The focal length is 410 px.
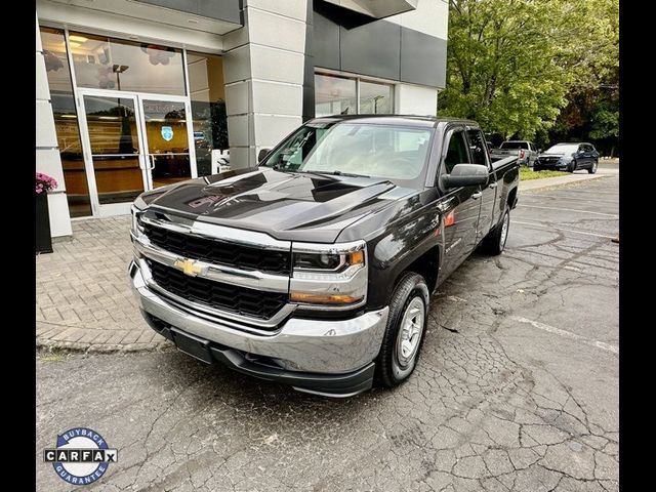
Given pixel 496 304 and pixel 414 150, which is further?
pixel 496 304

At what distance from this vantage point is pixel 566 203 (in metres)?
12.7

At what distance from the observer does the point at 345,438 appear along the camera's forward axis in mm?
2570

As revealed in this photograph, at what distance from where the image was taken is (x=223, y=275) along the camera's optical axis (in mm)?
2436

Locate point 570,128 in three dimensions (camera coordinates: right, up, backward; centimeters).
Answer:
(2347, 1137, -4012)

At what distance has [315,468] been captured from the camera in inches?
91.5

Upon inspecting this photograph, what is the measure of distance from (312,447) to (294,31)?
31.1ft

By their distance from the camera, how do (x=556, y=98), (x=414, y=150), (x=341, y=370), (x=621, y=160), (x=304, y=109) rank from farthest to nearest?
(x=556, y=98) → (x=304, y=109) → (x=414, y=150) → (x=621, y=160) → (x=341, y=370)

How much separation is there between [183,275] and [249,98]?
7594 millimetres

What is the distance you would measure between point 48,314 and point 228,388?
2.41 metres

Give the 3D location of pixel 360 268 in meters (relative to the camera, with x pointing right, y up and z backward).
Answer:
(0.18, -0.12, -2.31)

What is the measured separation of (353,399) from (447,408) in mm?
655

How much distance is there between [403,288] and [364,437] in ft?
3.22

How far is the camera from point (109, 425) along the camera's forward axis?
266cm

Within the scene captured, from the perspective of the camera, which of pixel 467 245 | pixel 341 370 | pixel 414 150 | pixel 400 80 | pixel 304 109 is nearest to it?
pixel 341 370

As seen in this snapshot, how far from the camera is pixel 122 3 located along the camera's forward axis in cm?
738

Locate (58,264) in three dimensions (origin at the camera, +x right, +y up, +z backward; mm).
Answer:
(-3673, -259, -5656)

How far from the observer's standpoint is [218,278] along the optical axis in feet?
8.07

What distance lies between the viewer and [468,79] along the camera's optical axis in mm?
21656

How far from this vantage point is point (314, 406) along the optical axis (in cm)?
287

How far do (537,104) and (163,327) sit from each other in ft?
73.4

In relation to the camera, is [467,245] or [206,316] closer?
[206,316]

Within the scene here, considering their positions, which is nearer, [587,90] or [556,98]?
[556,98]
